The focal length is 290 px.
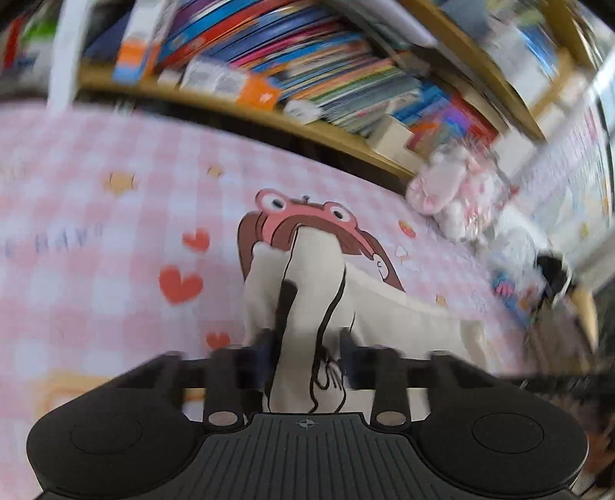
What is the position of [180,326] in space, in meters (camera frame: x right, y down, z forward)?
(-0.083, 0.040, 0.169)

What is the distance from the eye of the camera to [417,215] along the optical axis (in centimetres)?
49.9

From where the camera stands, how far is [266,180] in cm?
33.5

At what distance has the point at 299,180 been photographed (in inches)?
14.56

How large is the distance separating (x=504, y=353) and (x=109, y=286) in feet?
1.574

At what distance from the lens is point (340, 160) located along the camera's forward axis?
1.525 feet

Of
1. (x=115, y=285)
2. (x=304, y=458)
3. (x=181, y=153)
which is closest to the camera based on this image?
(x=304, y=458)

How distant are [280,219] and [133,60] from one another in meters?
0.282

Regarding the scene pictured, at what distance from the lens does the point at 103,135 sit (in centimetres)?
25.0

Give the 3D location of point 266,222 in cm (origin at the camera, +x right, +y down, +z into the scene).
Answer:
(-4.2, -4.1, 28.1)

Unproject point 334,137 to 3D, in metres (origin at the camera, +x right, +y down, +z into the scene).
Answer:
(0.041, -0.208, 0.436)

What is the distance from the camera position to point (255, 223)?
0.272m

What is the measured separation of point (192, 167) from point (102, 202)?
115mm

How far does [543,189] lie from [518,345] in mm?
1267

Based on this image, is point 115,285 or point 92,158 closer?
point 115,285

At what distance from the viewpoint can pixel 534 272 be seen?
50.9cm

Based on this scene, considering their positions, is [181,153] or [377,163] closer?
[181,153]

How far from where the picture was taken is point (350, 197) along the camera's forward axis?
1.339 feet

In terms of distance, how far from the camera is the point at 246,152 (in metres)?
0.359

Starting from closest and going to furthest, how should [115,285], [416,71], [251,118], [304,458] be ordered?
[304,458], [115,285], [251,118], [416,71]

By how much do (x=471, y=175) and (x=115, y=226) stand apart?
54.1cm

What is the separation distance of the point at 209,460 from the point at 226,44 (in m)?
0.454

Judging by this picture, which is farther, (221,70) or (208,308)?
(221,70)
